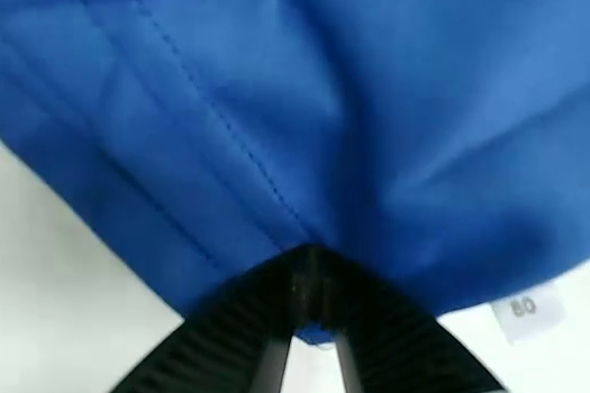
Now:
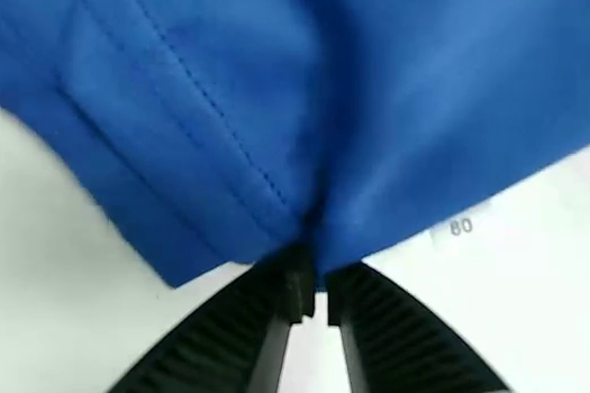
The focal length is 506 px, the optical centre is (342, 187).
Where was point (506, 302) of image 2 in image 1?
[507, 355]
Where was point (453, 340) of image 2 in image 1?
on the gripper
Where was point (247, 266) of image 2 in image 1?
hidden
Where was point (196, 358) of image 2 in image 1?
on the gripper
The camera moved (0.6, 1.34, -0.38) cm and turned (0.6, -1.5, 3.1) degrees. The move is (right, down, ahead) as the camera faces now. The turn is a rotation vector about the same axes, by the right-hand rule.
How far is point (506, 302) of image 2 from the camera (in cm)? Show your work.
In image 1: (507, 355)
Lens distortion: small
Without the rotation = (507, 355) rotated by (-0.6, 1.5, -3.1) degrees = (532, 353)
Parallax in y = 353 − 302 = 51 px
Pixels from centre = 353 − 187 = 166 px
Depth = (focal length × move down − pixels from centre × move ahead) / parallax = (506 × 1.34 − 166 × (-0.38)) / 51 = (678.04 − (-63.08)) / 51 = 741.12 / 51 = 14.5 cm
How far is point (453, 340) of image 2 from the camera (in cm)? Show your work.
In image 1: it moves with the camera, so can't triangulate
Depth by eye ≈ 9.6 cm
